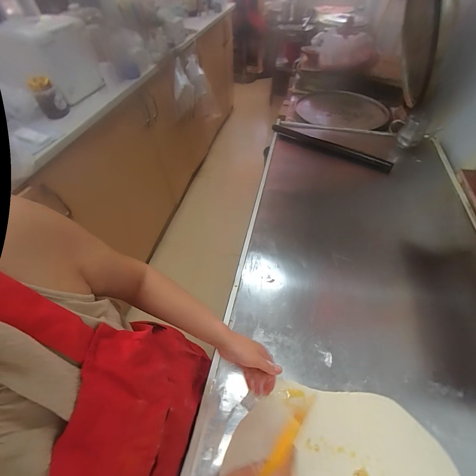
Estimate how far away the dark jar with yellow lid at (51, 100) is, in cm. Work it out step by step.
Edge pixels: (36, 75), (61, 118)
Real size ~ 18.8 cm
Size in the image = sqrt((61 - 36)**2 + (118 - 75)**2) = 50 px
Focal length ~ 230 px
Depth = focal length * real size / size in the image = 230 * 18.8 / 50 = 86.5 cm
